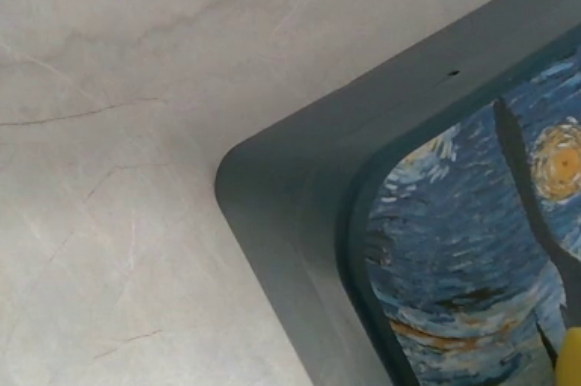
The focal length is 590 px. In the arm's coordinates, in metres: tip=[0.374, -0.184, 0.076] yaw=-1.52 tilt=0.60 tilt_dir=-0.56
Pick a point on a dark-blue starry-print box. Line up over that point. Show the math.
Dark-blue starry-print box: at (371, 208)
Going straight down, the gripper lands at: (180, 287)
Error right in the image ≈ 0.008 m
Error up in the image ≈ 0.026 m
Image right, in the arm's axes = (cos(yaw), sin(yaw)) = (cos(-1.52), sin(-1.52)) = (0.051, -0.999)
Image up, in the arm's axes = (-sin(yaw), cos(yaw)) = (0.999, 0.051)
Move = error right × image right + error up × image up = 0.008 × (0.051, -0.999) + 0.026 × (0.999, 0.051) = (0.026, -0.007) m
New position = tip + move = (0.374, -0.184) + (0.026, -0.007) = (0.400, -0.191) m
Length of the move = √(0.026² + (-0.007)²) = 0.027 m
Lined up before the move (within 0.02 m)? 0.027 ≥ 0.02, so no
